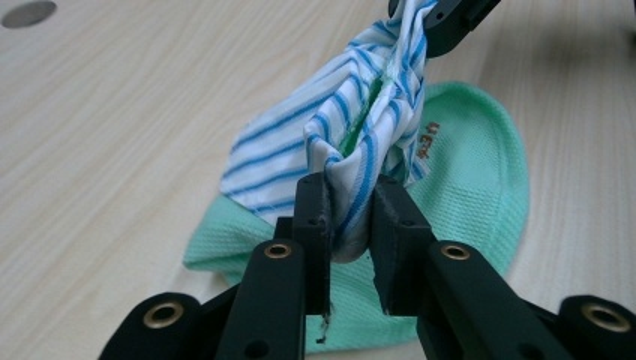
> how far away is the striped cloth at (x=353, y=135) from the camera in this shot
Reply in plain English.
Roughly 0.105 m from the viewpoint.
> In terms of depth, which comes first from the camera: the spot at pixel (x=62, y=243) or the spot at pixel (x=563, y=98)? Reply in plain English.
The spot at pixel (x=62, y=243) sits closer.
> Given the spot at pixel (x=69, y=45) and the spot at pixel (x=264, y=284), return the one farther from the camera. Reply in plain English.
My answer is the spot at pixel (x=69, y=45).
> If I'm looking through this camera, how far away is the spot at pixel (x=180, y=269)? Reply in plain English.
Looks like 0.167 m.
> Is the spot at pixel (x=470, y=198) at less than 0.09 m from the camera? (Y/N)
N.
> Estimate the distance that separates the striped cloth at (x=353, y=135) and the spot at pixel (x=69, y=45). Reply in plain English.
About 0.306 m apart.
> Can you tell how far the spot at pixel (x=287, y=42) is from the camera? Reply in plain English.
Somewhere near 0.268 m.
